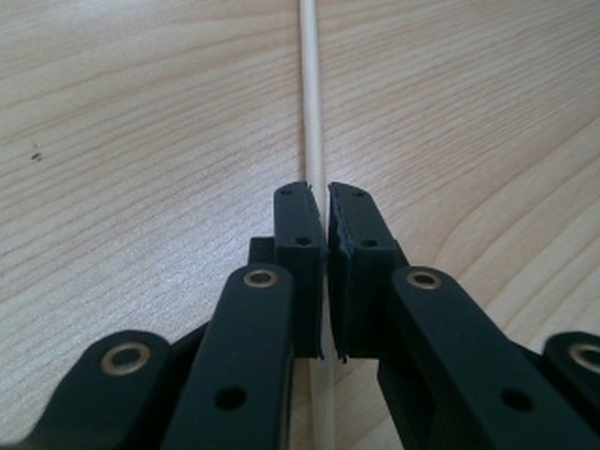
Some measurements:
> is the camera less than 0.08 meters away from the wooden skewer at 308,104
Nope.
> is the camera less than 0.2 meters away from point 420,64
Yep.
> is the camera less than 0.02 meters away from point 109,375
Nope.
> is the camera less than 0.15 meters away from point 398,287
Yep.
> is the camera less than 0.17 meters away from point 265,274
Yep.
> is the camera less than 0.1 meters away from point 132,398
Yep.
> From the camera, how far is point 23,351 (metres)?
Point 23,351 sits about 0.095 meters away.
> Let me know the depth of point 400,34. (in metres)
0.154 meters.
